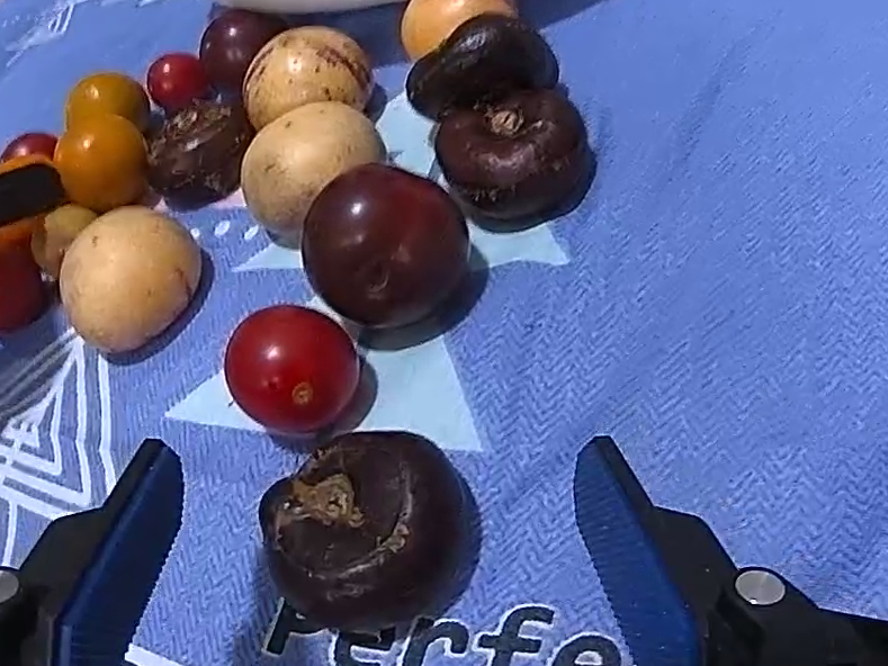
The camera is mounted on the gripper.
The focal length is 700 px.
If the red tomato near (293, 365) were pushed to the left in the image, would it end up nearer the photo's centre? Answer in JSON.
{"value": "no"}

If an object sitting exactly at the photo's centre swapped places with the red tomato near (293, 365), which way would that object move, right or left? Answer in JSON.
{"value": "left"}

